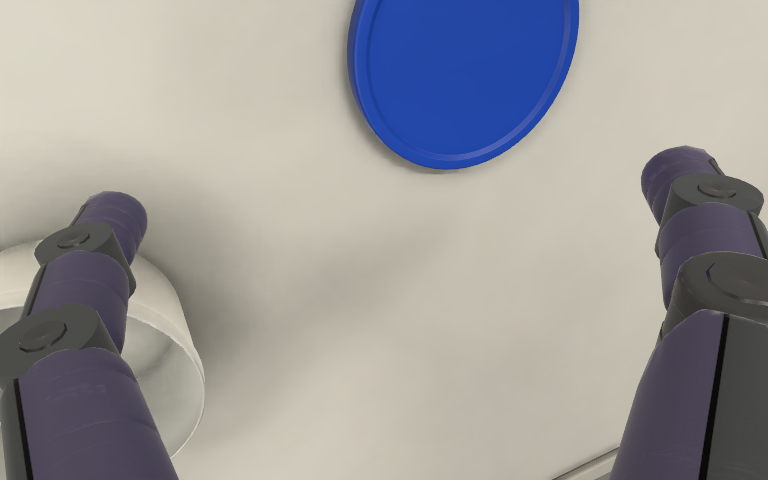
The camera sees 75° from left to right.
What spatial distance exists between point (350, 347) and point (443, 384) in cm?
8.2

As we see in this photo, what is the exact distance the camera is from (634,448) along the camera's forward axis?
0.064m

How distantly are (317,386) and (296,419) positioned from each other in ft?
0.087

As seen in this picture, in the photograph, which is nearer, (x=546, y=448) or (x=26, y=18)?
(x=26, y=18)

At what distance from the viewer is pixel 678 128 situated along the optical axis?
287 mm

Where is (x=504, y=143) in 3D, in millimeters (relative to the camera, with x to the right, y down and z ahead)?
(57, -45, 237)

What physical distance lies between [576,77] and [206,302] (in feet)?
0.675

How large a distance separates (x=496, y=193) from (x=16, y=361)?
22.1cm

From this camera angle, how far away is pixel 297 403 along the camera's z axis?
289 millimetres

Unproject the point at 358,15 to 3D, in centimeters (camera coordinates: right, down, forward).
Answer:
(-0.9, -8.2, 18.5)

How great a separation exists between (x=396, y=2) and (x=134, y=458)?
0.173m

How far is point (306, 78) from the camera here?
0.648 ft

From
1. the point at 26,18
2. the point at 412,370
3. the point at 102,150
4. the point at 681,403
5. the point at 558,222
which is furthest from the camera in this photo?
the point at 412,370

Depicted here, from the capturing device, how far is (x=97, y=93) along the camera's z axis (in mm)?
175

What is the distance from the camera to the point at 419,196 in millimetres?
246

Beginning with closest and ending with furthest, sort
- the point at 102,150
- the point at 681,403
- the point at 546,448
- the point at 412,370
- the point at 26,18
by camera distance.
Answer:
the point at 681,403, the point at 26,18, the point at 102,150, the point at 412,370, the point at 546,448

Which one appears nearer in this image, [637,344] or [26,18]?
[26,18]

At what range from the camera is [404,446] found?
0.349 m

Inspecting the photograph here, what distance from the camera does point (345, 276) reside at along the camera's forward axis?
10.02 inches

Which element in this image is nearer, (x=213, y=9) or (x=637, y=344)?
(x=213, y=9)

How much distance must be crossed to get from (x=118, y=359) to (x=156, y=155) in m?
0.125

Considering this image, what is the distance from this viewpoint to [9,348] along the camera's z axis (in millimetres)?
84

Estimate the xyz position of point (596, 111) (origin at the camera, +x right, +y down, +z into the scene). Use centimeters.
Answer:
(10.9, -6.6, 25.9)
